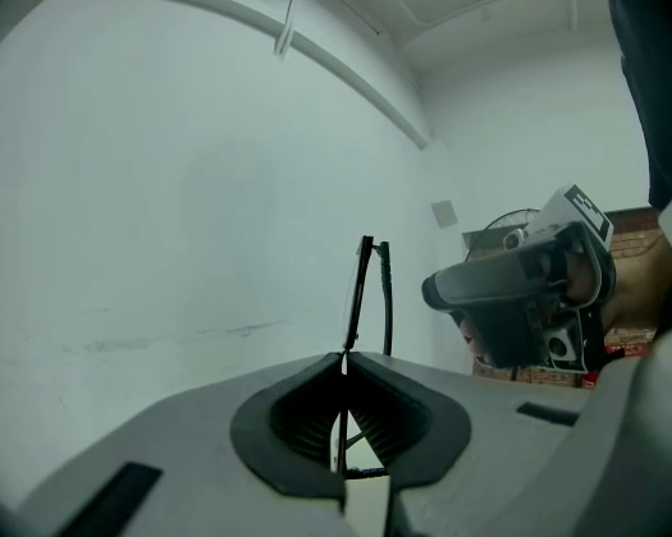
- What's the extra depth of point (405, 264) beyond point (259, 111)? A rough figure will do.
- around 50 cm
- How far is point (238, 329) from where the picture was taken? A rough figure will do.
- around 42 cm
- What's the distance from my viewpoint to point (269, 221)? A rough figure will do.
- around 49 cm
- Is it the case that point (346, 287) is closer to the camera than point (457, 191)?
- yes
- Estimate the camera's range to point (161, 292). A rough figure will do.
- around 32 cm
